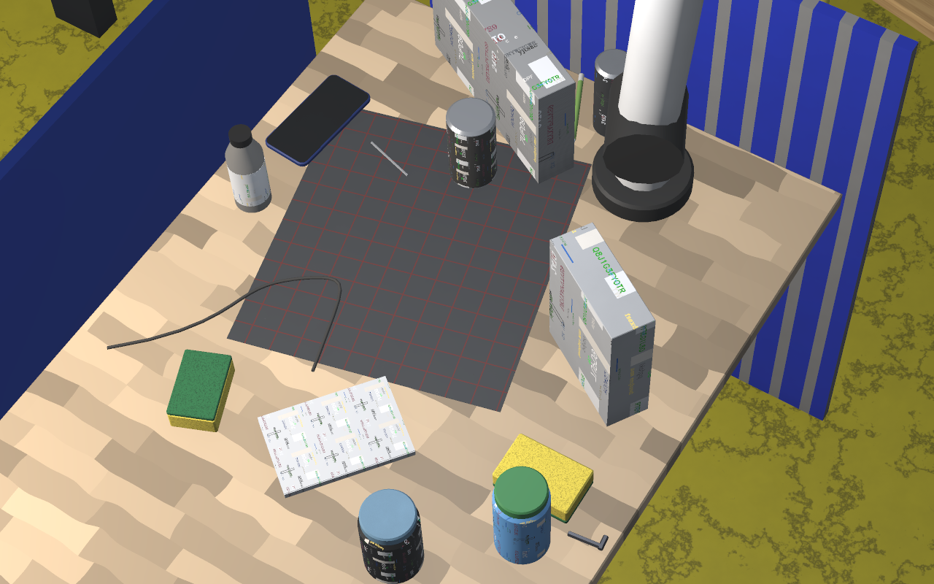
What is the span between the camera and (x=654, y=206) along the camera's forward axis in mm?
2556

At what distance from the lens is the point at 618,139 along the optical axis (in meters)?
2.457

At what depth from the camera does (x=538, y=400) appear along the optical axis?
7.988ft

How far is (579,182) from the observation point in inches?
103.29

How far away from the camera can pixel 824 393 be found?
128.49 inches

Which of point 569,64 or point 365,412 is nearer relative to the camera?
point 365,412

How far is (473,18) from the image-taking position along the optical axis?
2564 millimetres

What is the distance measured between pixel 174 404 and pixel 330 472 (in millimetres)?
218

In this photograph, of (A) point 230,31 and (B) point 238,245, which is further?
(A) point 230,31

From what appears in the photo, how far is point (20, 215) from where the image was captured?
256.1cm

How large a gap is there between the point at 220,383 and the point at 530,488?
450mm

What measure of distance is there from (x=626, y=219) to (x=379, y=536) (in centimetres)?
61.8

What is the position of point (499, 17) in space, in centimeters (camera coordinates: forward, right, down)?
(255.3, 4.3, -36.4)

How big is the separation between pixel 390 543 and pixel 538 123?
2.039 feet

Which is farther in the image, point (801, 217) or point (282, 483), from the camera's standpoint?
point (801, 217)

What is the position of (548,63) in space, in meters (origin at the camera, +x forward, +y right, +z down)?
(2.506, 0.106, -0.297)

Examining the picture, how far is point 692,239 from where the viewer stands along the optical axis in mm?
2566
